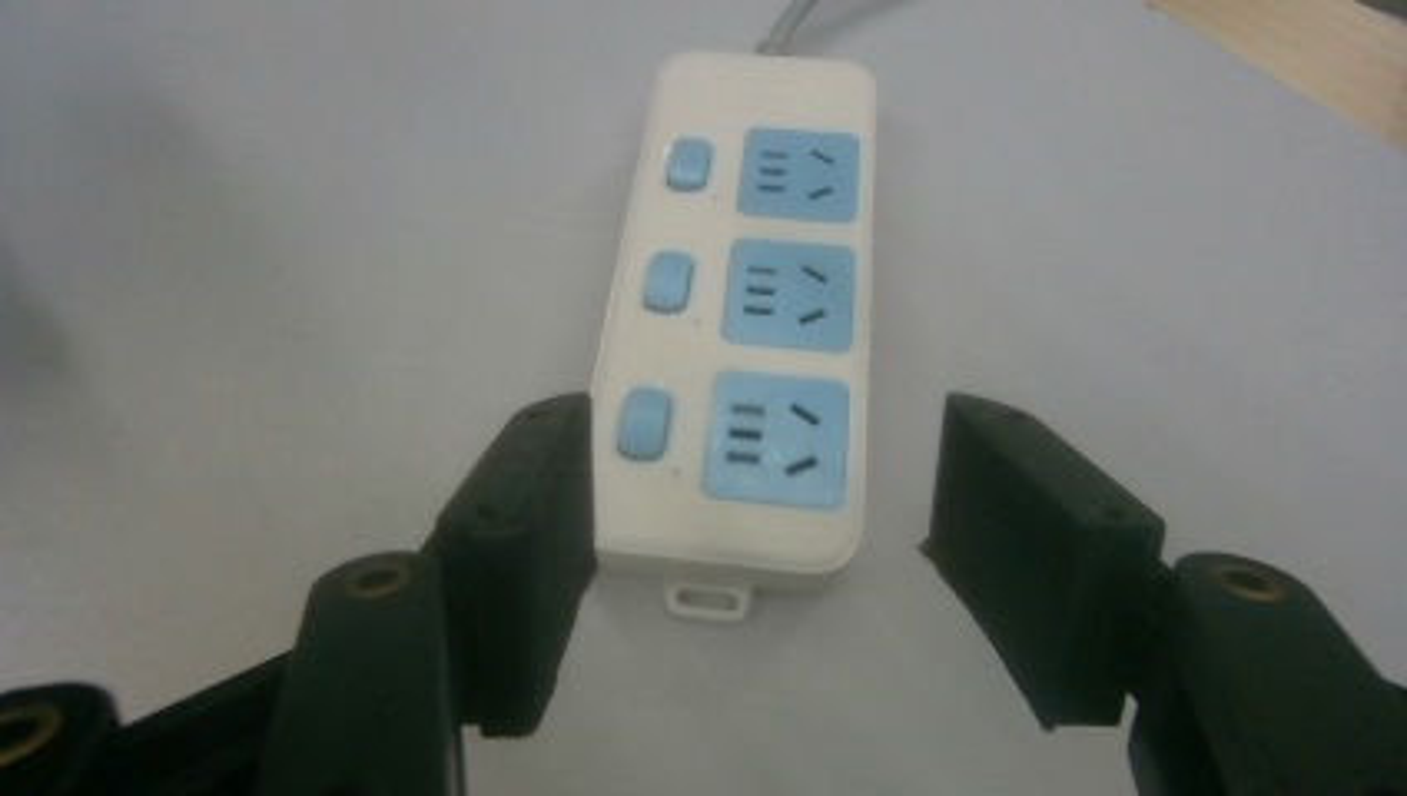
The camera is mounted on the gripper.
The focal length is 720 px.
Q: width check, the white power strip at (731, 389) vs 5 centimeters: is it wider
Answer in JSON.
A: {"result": true}
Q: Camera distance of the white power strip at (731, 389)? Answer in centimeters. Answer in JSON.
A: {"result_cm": 18.5}
